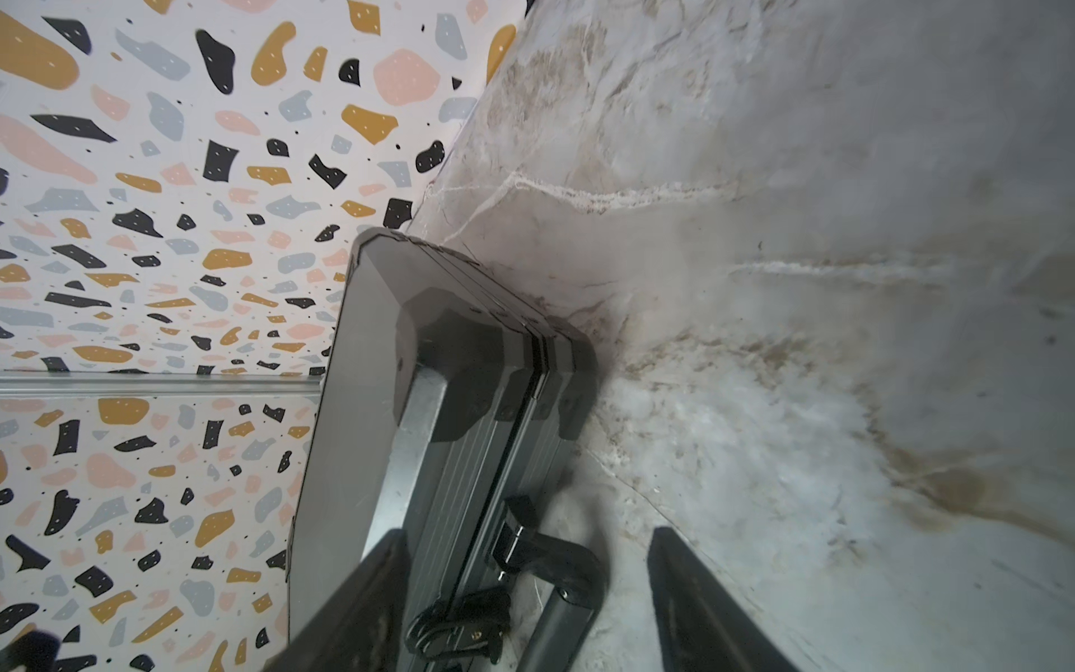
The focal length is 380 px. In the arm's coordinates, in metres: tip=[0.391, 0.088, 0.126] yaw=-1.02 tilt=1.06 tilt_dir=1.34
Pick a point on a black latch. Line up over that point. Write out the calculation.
Black latch: pixel (459, 628)
Going straight down, the gripper lands at: (734, 494)
Gap right in the picture ≈ -0.120 m
Gap up in the picture ≈ -0.073 m
Picture right, in the arm's axes = (cos(yaw), sin(yaw)) = (cos(-1.02), sin(-1.02)) = (0.523, -0.852)
Picture up, in the arm's axes = (-sin(yaw), cos(yaw)) = (0.852, 0.523)
Move = gap right * picture right + gap up * picture up = -0.120 * (0.523, -0.852) + (-0.073) * (0.852, 0.523) = (-0.125, 0.064) m
Target = tip + move = (0.391, 0.088) + (-0.125, 0.064) = (0.266, 0.152) m
Length of the move = sqrt((-0.125)^2 + 0.064^2) = 0.140 m
Lined up before moving (within 0.02 m)? 0.140 >= 0.02, so no
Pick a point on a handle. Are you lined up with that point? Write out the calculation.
Handle: pixel (558, 582)
Going straight down, the gripper lands at: (734, 494)
Gap right in the picture ≈ -0.075 m
Gap up in the picture ≈ -0.046 m
Picture right, in the arm's axes = (cos(yaw), sin(yaw)) = (cos(-1.02), sin(-1.02)) = (0.523, -0.852)
Picture up, in the arm's axes = (-sin(yaw), cos(yaw)) = (0.852, 0.523)
Move = gap right * picture right + gap up * picture up = -0.075 * (0.523, -0.852) + (-0.046) * (0.852, 0.523) = (-0.078, 0.040) m
Target = tip + move = (0.391, 0.088) + (-0.078, 0.040) = (0.313, 0.128) m
Length of the move = sqrt((-0.078)^2 + 0.040^2) = 0.088 m
Lined up (within 0.02 m)? 0.088 >= 0.02, so no
